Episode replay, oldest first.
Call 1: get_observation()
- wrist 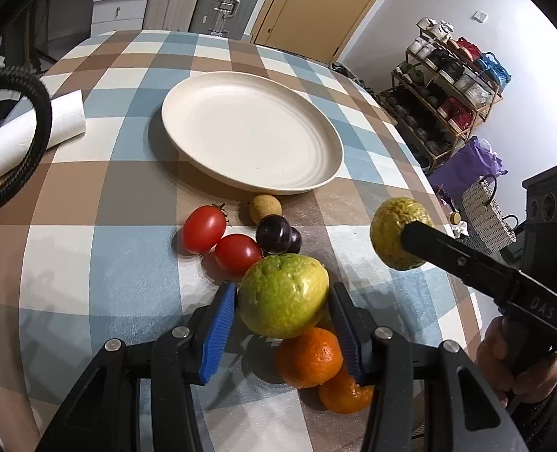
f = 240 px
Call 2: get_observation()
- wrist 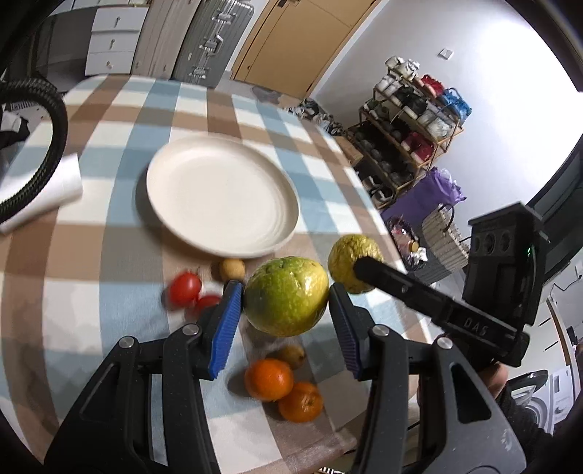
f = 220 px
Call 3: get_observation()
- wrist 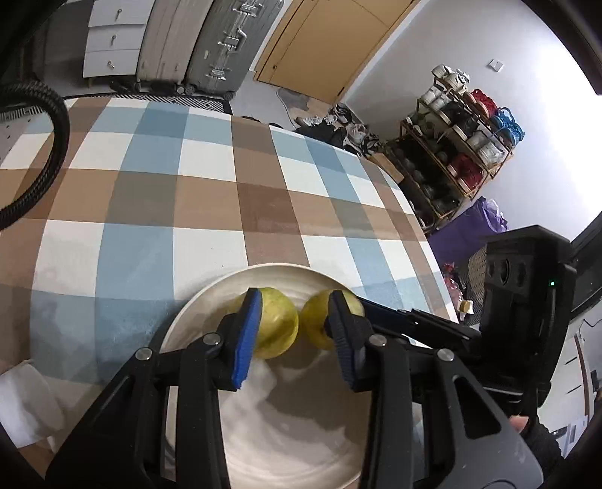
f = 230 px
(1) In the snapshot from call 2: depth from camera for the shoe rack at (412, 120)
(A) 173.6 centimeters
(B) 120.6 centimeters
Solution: B
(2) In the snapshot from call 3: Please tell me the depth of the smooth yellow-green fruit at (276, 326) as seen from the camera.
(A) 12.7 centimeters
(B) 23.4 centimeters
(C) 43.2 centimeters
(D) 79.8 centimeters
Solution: A
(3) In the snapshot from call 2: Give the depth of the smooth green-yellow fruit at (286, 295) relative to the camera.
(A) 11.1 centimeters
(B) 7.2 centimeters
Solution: A
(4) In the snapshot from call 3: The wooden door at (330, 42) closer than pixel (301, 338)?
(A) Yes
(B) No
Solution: B
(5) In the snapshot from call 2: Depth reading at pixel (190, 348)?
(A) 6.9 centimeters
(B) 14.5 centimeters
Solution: A
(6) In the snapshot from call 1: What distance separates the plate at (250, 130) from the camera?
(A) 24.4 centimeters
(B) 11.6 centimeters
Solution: A
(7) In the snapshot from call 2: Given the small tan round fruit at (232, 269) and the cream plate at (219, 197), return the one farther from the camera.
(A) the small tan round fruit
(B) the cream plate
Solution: B
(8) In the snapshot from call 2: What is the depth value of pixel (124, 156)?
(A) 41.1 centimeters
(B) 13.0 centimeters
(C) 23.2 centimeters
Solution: C
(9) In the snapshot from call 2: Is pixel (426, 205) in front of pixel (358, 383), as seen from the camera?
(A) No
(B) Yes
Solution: A
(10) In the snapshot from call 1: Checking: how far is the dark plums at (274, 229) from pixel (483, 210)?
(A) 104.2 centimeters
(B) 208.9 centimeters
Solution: A
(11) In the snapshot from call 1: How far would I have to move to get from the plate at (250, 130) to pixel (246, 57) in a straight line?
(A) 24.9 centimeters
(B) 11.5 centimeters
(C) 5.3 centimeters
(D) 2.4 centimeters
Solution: A
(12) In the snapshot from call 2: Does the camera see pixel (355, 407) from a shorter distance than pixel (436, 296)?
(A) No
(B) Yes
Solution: A
